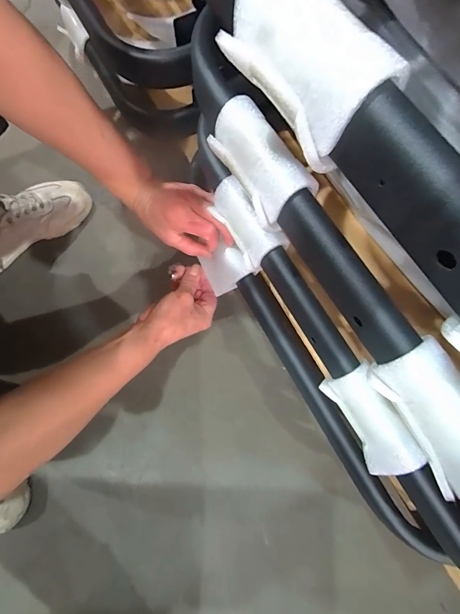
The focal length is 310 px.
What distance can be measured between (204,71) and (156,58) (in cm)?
16.8

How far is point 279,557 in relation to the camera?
1.352ft

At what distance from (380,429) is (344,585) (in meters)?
0.321

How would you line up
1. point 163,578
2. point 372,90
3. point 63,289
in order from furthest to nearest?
point 63,289 → point 163,578 → point 372,90

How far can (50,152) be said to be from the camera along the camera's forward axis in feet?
1.874

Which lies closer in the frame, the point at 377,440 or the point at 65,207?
the point at 377,440

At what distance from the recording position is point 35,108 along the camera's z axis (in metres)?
0.265

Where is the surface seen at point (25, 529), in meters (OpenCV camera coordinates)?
(-0.275, 0.298, 0.417)

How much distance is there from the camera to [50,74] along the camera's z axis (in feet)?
0.841

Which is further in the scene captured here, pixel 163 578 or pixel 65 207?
pixel 65 207

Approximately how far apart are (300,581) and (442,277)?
466mm

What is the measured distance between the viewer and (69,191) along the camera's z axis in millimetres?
518

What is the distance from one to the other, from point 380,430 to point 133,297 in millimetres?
399

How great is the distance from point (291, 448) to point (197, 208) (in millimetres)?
356

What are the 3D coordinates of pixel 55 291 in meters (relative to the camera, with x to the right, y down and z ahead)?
(-0.285, -0.026, 0.507)

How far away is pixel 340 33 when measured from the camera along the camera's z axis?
121 millimetres

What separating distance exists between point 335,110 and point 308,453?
444 mm

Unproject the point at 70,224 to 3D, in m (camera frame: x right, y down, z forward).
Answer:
(-0.266, -0.138, 0.520)

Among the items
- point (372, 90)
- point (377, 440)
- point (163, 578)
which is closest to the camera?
point (372, 90)

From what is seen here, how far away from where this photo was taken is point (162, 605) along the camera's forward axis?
400 mm

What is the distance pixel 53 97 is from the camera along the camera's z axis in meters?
0.266

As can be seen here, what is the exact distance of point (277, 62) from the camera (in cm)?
13.5
